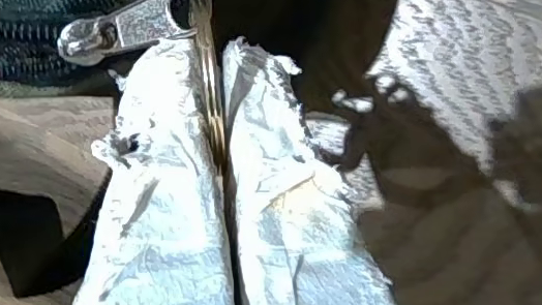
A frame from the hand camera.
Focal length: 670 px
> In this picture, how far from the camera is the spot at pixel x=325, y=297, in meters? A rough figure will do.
Approx. 0.08 m.
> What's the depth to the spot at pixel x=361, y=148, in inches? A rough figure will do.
Approx. 12 in.
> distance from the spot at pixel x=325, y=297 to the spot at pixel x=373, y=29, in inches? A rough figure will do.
Approx. 9 in.
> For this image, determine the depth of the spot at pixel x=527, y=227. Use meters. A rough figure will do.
Approx. 0.28 m.
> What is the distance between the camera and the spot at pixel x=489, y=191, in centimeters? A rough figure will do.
Approx. 29 cm.
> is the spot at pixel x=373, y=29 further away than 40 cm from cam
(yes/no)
No.
